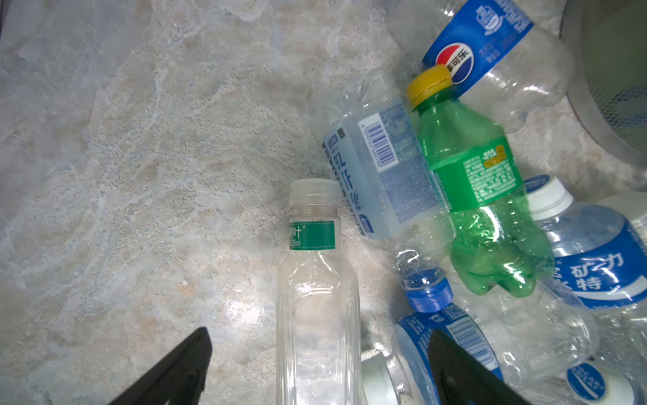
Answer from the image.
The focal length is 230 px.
### Horizontally, is the gripper to the left or right of the yellow cap at [434, 80] in the frame?
Left.

### If the gripper's fingertips can travel only 30 cm, is the green bottle out of reach? (yes/no)
No.

### Horizontally in the frame, is the hand to the right or left of the blue Pepsi label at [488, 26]?
Left.

